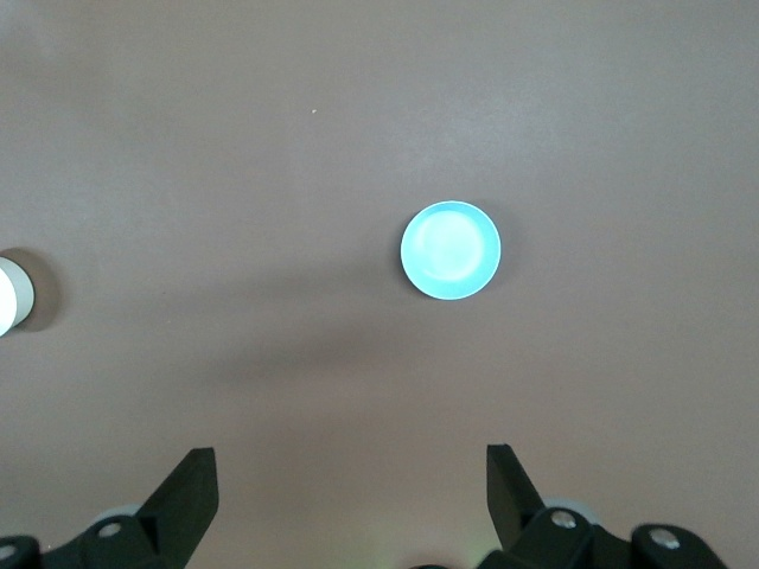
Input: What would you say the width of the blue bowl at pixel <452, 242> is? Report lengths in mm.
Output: Approximately 121 mm.
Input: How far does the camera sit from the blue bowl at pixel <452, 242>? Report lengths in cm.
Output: Approximately 58.2 cm.
